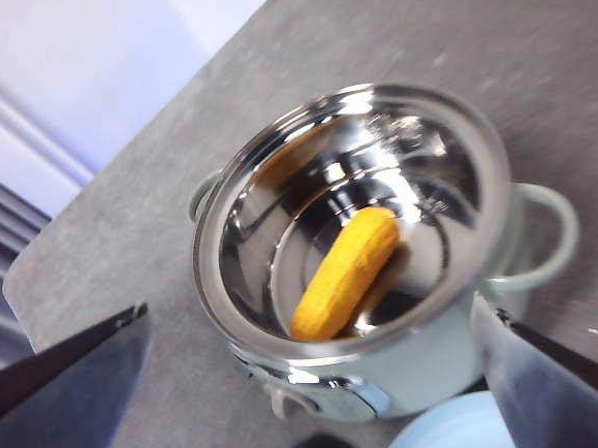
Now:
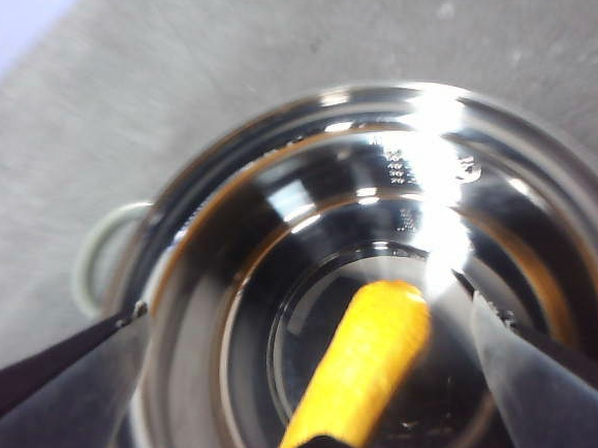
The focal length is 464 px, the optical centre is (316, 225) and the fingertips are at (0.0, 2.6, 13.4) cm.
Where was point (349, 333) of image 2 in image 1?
[345, 235]
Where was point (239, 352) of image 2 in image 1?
[289, 259]
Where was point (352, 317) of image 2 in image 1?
[347, 227]
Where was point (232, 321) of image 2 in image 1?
[286, 237]
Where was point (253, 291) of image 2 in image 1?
[301, 225]
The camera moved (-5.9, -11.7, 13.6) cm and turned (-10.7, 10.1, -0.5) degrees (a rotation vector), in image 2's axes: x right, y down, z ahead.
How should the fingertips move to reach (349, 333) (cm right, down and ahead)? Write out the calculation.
Match in image 1: (345, 235)
Lens distortion: small
Without the rotation = (345, 235) rotated by (10.7, -10.1, 0.5) degrees = (263, 147)
Disparity in y = 147 - 333 = -186 px
Pixels from centre = 147 - 225 = -78 px
Depth = (focal length * move down - pixels from centre * move ahead) / disparity = (464 * (-11.7) - (-78) * 13.6) / (-186) = (-5428.8 - (-1060.8)) / (-186) = -4368 / (-186) = 23.5 cm
Right of the camera = (x - centre x) * depth / focal length = (349 - 316) * 23.5 / 464 = 1.7 cm
Down from the camera = (y - centre y) * depth / focal length = (333 - 225) * 23.5 / 464 = 5.5 cm
Offset = (right, down, depth) - fingertips = (1.7, 5.5, 23.5) - (0.0, 2.6, 13.4) = (1.7, 2.9, 10.1) cm
Between the fingers? no
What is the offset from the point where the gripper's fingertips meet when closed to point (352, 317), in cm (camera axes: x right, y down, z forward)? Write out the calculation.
Match in image 1: (347, 227)
Lens distortion: small
Without the rotation = (347, 227) rotated by (10.7, -10.1, 0.5) degrees = (265, 139)
Disparity in y = 139 - 317 = -178 px
Pixels from centre = 139 - 225 = -86 px
Depth = (focal length * move down - pixels from centre * move ahead) / disparity = (464 * (-11.7) - (-86) * 13.6) / (-178) = (-5428.8 - (-1169.6)) / (-178) = -4259.2 / (-178) = 23.9 cm
Right of the camera = (x - centre x) * depth / focal length = (352 - 316) * 23.9 / 464 = 1.9 cm
Down from the camera = (y - centre y) * depth / focal length = (317 - 225) * 23.9 / 464 = 4.7 cm
Offset = (right, down, depth) - fingertips = (1.9, 4.7, 23.9) - (0.0, 2.6, 13.4) = (1.9, 2.1, 10.5) cm
Between the fingers? no
